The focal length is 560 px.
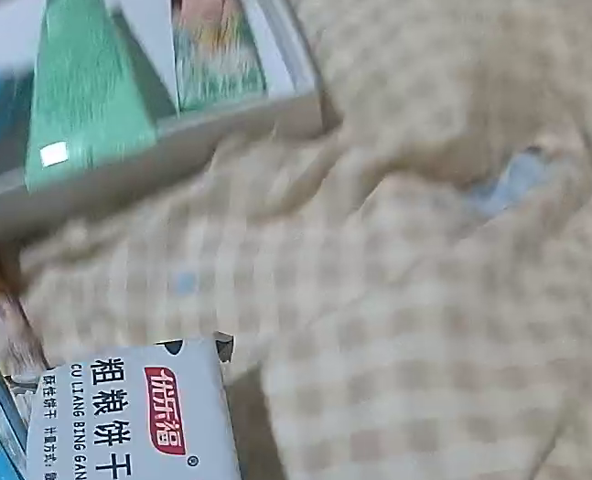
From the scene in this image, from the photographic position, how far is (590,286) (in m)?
0.138

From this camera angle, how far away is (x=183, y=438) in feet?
0.356

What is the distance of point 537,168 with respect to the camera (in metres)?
0.168

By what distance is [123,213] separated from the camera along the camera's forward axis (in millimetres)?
189

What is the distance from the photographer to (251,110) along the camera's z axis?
0.178 meters

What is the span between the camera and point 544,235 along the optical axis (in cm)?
15.2

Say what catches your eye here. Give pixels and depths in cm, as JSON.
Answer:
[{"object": "white cow-print biscuit pack", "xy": [141, 478], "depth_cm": 10.1}]

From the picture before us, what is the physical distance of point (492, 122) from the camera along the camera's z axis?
183 mm

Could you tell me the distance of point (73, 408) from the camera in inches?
4.34
